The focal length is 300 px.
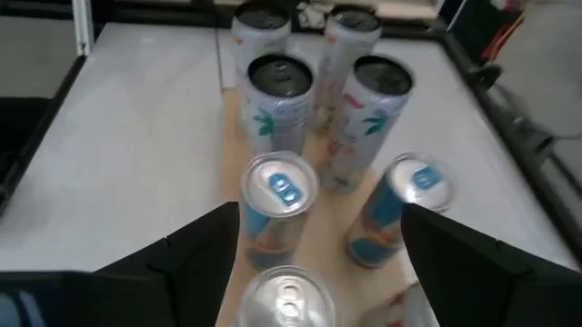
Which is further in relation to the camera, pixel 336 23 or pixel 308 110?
pixel 336 23

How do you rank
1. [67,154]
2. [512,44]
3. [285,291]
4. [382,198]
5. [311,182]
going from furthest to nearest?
[512,44]
[67,154]
[382,198]
[311,182]
[285,291]

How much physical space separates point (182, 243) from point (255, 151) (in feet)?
0.708

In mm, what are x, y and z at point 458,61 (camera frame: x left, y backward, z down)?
(-360, -642, -229)

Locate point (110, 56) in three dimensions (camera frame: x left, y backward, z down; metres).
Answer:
(0.338, -0.534, -0.199)

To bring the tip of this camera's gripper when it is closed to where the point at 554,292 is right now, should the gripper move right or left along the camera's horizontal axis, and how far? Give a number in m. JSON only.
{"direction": "right", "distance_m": 0.035}

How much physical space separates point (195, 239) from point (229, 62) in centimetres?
54.6

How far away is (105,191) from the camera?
1.235ft

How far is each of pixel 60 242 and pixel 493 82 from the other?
77.9cm

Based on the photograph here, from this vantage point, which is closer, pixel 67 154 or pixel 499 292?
pixel 499 292

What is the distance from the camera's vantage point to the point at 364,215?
0.267 meters

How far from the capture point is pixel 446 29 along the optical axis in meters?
0.724

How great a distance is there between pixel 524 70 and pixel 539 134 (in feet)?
6.217

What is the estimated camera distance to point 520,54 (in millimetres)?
2475

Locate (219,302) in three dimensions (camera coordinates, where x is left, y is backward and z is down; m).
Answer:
(0.022, -0.087, 0.041)

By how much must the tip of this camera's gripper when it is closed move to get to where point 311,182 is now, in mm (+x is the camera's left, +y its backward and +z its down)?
(-1, -99, -7)

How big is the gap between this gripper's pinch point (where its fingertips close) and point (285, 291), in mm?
91

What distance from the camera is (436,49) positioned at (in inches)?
26.84

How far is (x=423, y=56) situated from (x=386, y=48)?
8.5 centimetres

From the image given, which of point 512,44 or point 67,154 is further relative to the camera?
point 512,44

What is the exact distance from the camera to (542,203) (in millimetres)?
447

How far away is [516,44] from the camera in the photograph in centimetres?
257.0

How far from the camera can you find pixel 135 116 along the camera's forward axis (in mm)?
456

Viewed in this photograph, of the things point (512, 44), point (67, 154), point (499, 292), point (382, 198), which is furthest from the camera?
point (512, 44)

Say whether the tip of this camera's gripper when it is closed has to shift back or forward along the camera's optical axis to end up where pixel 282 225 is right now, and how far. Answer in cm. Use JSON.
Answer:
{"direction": "forward", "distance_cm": 9.2}

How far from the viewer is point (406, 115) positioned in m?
0.532

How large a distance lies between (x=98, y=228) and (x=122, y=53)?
1.174 feet
